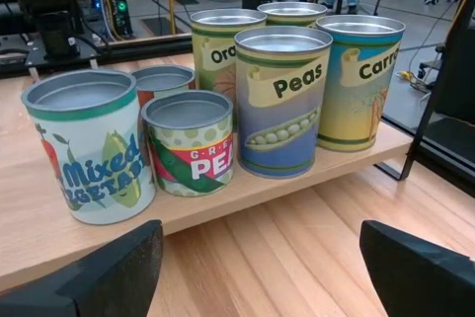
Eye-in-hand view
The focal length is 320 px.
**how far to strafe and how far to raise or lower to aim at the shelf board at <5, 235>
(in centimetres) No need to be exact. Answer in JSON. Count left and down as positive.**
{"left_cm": 16, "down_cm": 5}

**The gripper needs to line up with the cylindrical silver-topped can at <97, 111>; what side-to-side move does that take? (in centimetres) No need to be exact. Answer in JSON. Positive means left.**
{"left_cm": 9}

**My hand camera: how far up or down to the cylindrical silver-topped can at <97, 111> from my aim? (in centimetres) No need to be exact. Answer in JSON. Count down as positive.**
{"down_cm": -3}

